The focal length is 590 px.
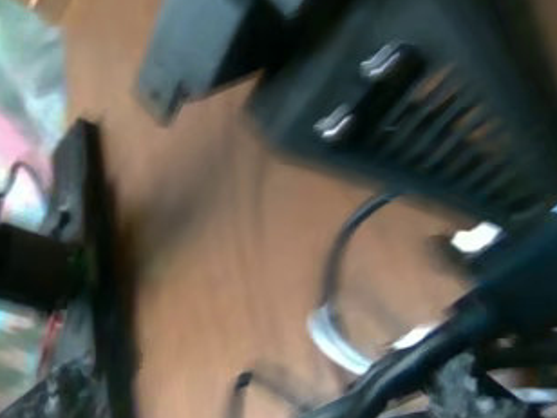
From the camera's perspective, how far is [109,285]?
0.44m

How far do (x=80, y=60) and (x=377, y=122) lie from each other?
0.65 metres

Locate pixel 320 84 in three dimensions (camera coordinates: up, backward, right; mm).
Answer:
(29, -137, 10)

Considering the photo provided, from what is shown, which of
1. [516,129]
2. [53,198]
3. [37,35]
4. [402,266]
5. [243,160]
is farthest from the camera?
[37,35]

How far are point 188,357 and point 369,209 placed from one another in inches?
5.77

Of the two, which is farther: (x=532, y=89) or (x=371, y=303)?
(x=371, y=303)

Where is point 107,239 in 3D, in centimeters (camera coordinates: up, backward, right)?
(-2.5, -47.3, -14.0)

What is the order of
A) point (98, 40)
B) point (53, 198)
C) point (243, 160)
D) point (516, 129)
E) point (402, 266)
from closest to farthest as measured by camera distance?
point (516, 129)
point (402, 266)
point (243, 160)
point (53, 198)
point (98, 40)

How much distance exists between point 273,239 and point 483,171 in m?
0.21

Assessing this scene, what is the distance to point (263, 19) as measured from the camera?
12.1cm

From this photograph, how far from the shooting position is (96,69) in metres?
0.65

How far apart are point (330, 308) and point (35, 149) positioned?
0.87 meters

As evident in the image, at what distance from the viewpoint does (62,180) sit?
533 mm

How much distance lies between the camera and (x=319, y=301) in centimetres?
29.4

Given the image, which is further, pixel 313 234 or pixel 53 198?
pixel 53 198

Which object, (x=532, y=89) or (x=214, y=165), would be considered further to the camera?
(x=214, y=165)

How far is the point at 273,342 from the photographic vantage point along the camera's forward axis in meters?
0.31

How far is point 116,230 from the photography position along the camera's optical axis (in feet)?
1.57

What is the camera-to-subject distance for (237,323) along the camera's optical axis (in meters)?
0.33

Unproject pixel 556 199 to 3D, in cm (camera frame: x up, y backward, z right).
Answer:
(0.2, -12.7, 5.9)

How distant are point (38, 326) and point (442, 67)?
39.6cm

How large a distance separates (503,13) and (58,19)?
0.85 m

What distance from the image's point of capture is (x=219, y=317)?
1.132 ft
